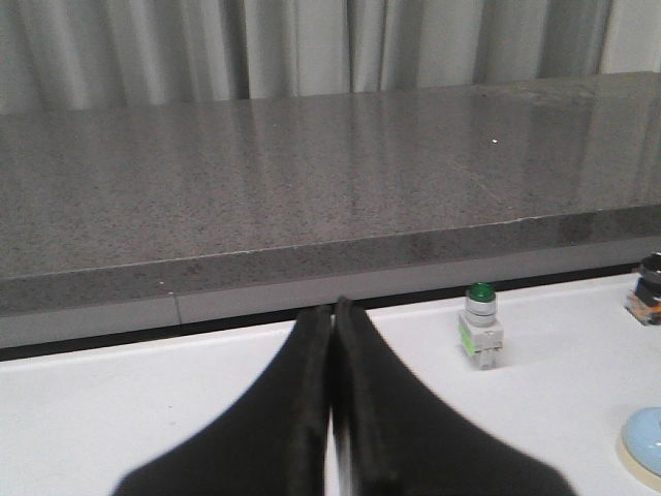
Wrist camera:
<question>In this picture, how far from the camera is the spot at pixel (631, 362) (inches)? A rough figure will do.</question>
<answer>approximately 19 inches</answer>
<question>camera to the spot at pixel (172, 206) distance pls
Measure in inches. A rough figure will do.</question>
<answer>approximately 24 inches</answer>
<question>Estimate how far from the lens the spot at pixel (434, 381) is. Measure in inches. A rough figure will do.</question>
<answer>approximately 19 inches</answer>
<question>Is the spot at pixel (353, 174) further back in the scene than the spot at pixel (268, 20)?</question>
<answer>nope</answer>
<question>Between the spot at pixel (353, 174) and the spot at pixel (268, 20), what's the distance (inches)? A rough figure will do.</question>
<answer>approximately 19 inches</answer>
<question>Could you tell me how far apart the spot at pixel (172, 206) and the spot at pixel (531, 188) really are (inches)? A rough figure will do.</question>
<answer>approximately 17 inches</answer>
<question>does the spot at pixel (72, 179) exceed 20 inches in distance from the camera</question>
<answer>yep</answer>
